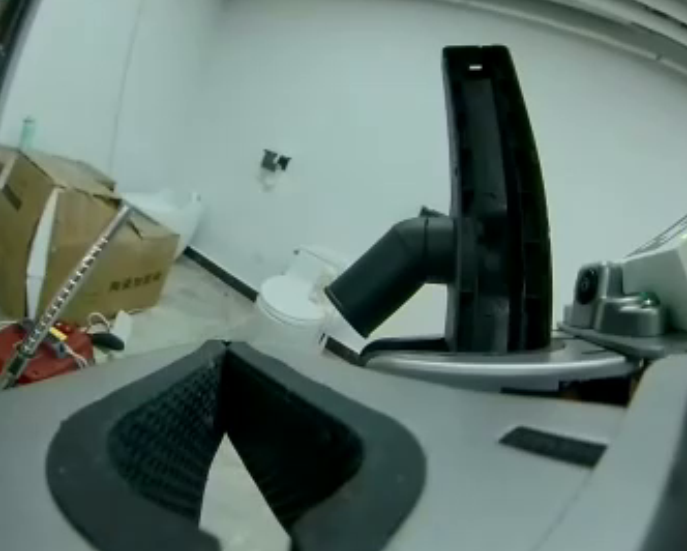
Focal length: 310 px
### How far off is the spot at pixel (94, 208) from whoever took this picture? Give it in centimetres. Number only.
90.2

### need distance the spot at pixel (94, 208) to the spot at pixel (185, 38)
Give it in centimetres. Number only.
189.8

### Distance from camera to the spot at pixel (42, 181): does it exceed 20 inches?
Yes

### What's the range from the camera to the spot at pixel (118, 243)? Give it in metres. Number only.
1.080

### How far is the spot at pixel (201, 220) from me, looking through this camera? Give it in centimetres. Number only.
229.2

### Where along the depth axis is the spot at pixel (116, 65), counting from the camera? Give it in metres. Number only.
1.396

